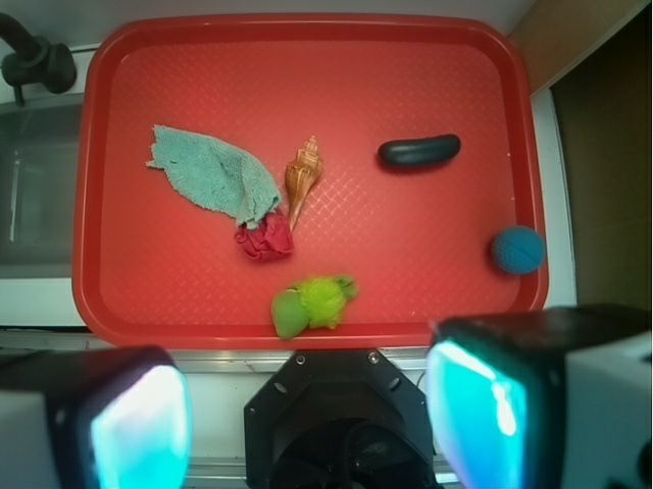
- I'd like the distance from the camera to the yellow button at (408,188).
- No yellow button in view, so I can't say.
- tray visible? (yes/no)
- Yes
